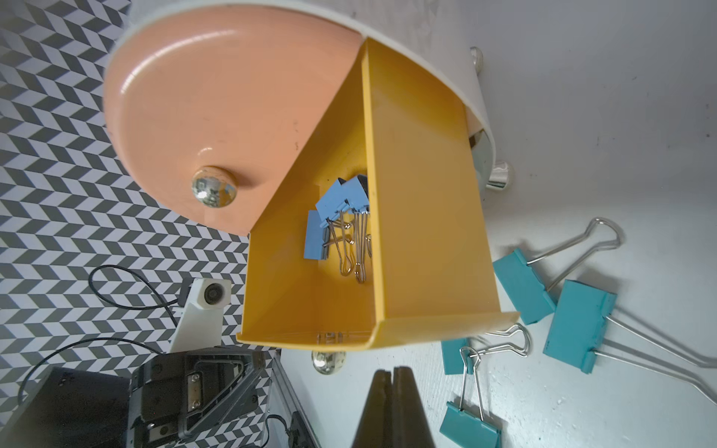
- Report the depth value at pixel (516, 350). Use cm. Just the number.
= 19.1
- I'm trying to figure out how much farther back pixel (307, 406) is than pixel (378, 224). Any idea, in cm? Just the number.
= 38.4
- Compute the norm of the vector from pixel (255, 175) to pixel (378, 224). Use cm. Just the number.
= 10.5
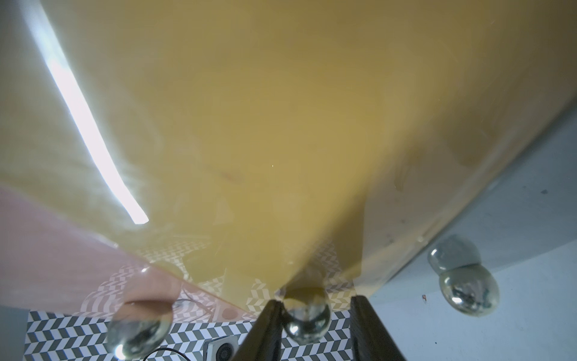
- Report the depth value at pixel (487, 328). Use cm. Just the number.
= 14.6
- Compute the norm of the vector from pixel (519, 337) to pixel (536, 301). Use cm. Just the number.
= 2.9
